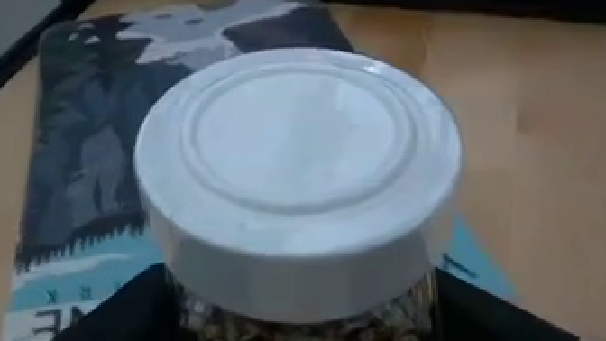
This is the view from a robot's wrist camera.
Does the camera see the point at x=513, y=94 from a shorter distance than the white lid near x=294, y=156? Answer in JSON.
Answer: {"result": false}
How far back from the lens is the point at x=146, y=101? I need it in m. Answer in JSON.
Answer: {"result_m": 0.259}
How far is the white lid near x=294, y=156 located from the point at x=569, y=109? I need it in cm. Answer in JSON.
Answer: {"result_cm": 21.8}
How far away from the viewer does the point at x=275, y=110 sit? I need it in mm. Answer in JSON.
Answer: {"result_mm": 77}
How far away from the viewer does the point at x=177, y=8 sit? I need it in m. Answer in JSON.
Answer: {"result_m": 0.325}
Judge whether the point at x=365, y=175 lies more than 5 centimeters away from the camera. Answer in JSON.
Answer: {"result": true}
